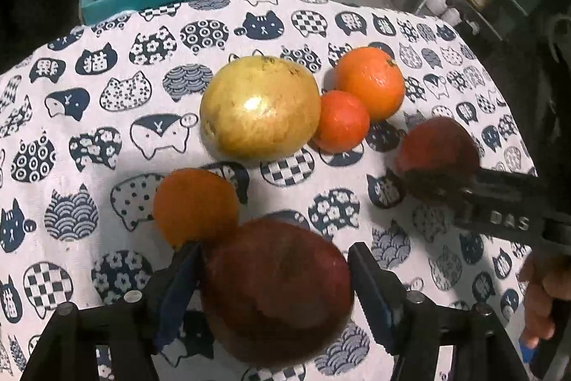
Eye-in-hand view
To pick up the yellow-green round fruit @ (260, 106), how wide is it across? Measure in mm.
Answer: 67 millimetres
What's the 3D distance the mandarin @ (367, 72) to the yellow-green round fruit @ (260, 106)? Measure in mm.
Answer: 99 millimetres
